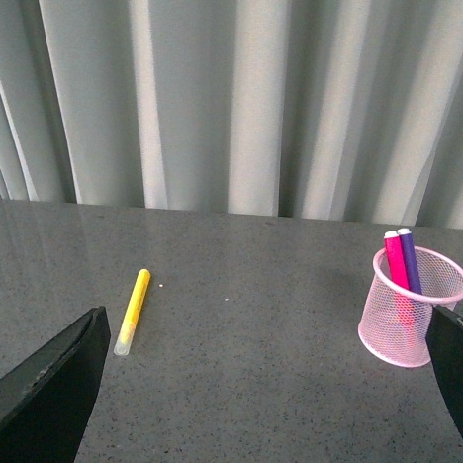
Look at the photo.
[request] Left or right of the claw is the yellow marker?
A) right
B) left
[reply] B
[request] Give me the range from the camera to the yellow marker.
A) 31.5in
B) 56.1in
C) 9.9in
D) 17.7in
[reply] D
